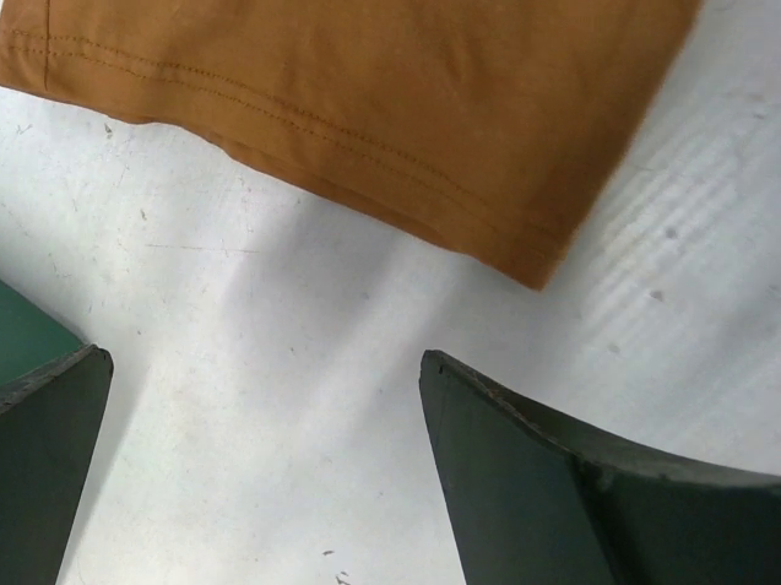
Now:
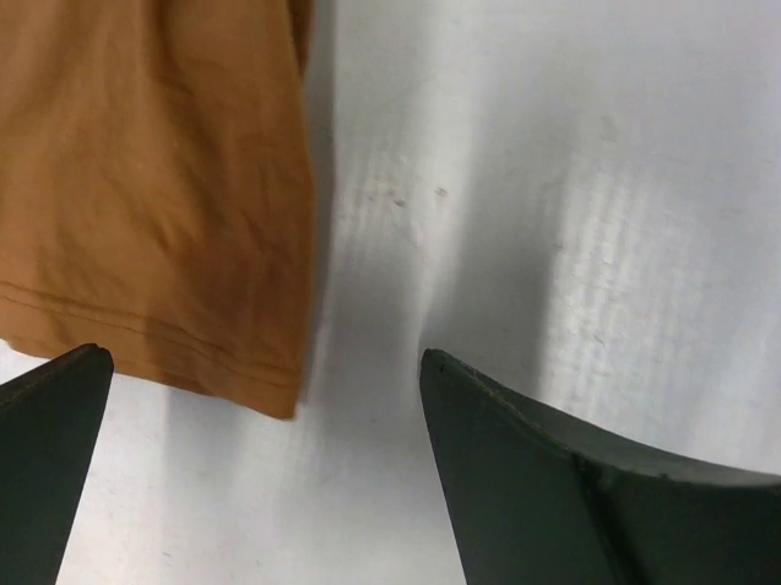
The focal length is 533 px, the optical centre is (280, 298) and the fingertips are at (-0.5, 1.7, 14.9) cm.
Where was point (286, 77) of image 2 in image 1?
out of view
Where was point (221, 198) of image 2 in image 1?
[544, 29]
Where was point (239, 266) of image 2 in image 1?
[548, 115]
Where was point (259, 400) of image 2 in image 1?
[513, 264]
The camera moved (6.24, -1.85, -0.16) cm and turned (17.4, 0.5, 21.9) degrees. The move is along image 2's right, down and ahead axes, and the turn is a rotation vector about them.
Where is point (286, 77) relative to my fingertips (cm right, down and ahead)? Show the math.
In image 1: out of view, so can't triangulate
Estimated depth ≈ 14.5 cm
Right of the camera = (x - centre x) * depth / focal length = (286 - 280) * 14.5 / 533 = 0.2 cm
Down from the camera = (y - centre y) * depth / focal length = (77 - 298) * 14.5 / 533 = -6.0 cm
Offset = (right, down, depth) - fingertips = (0.2, -6.0, 14.5) - (-0.5, 1.7, 14.9) = (0.7, -7.7, -0.4) cm
Is that point where the fingertips would close? no
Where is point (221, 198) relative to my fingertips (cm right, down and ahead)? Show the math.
In image 1: (544, 29)
Lens distortion: small
With the camera's turn undone = (544, 29) rotated by (-17.4, -0.5, -21.9) degrees = (432, 141)
Disparity in x = 432 - 221 = 211 px
Pixels from centre = 432 - 280 = 152 px
Depth = (focal length * move right - pixels from centre * move ahead) / disparity = (533 * 6.24 - 152 * (-0.16)) / 211 = (3325.92 - (-24.32)) / 211 = 3350.24 / 211 = 15.9 cm
Right of the camera = (x - centre x) * depth / focal length = (221 - 280) * 15.9 / 533 = -1.8 cm
Down from the camera = (y - centre y) * depth / focal length = (198 - 298) * 15.9 / 533 = -3.0 cm
Offset = (right, down, depth) - fingertips = (-1.8, -3.0, 15.9) - (-0.5, 1.7, 14.9) = (-1.3, -4.7, 1.0) cm
Is that point where the fingertips would close? no
